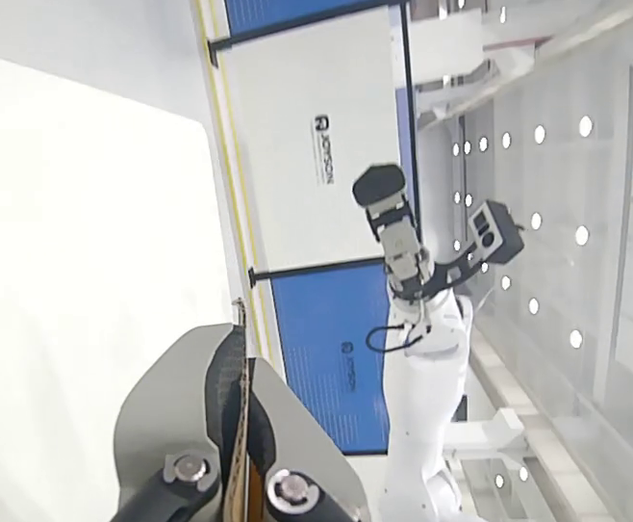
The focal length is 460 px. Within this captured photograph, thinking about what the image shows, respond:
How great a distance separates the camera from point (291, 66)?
3.11 meters

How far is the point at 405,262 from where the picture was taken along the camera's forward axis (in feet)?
1.83

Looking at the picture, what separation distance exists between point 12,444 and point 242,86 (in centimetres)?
317.5

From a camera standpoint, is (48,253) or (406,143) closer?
(48,253)

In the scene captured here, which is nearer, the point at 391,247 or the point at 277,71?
the point at 391,247

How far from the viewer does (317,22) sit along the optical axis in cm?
305.1

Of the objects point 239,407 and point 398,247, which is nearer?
point 239,407

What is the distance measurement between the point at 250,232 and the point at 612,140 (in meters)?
4.12

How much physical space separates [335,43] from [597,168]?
3766mm

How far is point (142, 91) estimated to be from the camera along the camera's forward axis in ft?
6.47

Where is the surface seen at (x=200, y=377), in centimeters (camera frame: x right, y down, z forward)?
(-2.8, 2.8, 10.8)

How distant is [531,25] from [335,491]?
20.406ft

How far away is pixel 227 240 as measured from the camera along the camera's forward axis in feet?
9.58

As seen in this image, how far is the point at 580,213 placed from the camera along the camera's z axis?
5720mm

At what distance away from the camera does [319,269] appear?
127.16 inches

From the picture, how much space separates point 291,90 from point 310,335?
1578mm

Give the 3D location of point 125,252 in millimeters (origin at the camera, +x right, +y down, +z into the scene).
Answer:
(-177, -10, 423)

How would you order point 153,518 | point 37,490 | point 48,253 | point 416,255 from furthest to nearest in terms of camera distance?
1. point 416,255
2. point 48,253
3. point 37,490
4. point 153,518

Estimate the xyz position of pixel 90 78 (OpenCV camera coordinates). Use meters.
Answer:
(-0.741, -0.604, 1.569)

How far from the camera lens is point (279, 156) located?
3187 mm

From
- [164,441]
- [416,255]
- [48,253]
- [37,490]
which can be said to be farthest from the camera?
[416,255]

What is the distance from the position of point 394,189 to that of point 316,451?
1.644ft

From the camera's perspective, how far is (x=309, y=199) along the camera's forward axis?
320.0 centimetres
